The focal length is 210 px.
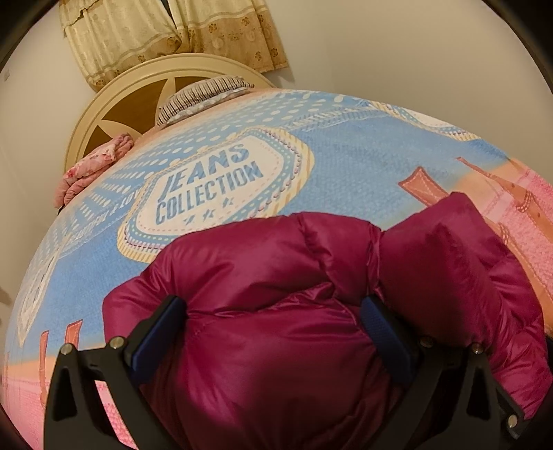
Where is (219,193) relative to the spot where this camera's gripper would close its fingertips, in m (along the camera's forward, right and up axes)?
(0.163, -0.071, 0.092)

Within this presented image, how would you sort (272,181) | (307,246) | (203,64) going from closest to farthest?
(307,246) → (272,181) → (203,64)

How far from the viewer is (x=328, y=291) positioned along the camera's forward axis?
0.107 metres

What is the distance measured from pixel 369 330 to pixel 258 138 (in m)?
0.408

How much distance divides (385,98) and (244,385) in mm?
1600

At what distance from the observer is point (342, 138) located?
1.080 ft

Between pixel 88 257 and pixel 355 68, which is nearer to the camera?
pixel 88 257

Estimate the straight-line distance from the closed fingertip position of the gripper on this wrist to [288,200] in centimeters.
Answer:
13.4

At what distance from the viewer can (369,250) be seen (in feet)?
0.355

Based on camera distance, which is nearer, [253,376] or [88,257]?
[253,376]

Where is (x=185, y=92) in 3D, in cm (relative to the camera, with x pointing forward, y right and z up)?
(99.6, -51.0, 85.3)

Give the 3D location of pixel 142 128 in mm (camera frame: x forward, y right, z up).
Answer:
(1148, -891, 735)

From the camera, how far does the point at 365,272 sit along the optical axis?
0.349ft

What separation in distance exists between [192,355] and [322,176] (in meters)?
0.244

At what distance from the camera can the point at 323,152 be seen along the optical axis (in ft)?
1.007

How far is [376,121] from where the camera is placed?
0.364 m

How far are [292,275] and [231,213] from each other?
0.161 metres

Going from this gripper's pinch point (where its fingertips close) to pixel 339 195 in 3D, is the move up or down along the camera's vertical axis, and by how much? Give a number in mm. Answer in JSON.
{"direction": "up", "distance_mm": 78}

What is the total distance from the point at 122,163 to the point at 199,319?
94.5 centimetres

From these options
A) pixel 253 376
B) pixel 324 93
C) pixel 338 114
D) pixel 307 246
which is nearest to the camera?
pixel 253 376

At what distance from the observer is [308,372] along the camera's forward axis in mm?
80

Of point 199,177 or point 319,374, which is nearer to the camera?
point 319,374

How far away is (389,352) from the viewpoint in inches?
2.80

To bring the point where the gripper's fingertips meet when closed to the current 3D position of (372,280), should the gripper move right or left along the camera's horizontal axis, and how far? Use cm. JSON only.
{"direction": "right", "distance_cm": 5.8}

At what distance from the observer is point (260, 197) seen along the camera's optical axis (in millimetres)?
260

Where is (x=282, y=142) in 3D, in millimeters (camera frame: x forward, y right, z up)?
(365, 25, 167)

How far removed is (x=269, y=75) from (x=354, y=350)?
5.796 feet
